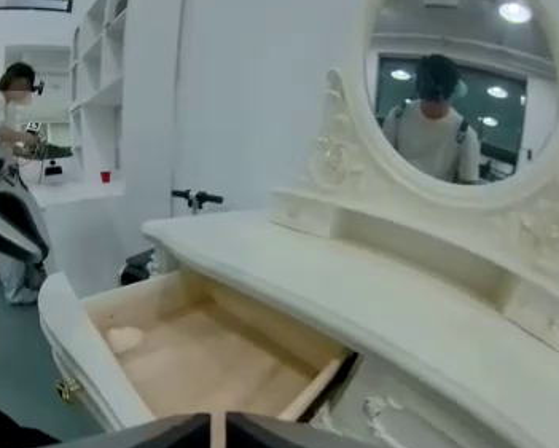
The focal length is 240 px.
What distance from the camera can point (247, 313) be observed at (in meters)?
0.413

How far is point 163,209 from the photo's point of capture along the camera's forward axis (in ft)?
3.614

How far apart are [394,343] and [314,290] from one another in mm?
113

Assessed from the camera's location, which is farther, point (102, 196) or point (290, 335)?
point (102, 196)

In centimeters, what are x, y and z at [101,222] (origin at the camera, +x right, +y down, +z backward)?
(-74.1, -4.6, -85.5)

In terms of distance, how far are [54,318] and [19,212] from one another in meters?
0.139

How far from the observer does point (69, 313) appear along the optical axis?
0.204m

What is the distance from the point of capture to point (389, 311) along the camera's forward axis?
0.289m

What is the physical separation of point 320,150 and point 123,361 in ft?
2.161

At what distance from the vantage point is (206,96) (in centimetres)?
93.1

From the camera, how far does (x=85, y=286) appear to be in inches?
32.18

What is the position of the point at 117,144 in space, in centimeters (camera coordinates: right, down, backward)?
(-104.5, -60.3, -141.7)

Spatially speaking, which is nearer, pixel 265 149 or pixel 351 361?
pixel 351 361

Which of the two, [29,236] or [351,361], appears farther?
[351,361]

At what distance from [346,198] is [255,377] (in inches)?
19.13

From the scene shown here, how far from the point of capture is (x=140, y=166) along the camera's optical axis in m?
0.966

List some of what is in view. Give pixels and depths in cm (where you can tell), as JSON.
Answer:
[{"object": "oval mirror", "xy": [454, 74]}, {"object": "drawer", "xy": [183, 345], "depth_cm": 32.2}]

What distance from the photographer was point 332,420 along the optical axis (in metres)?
0.268
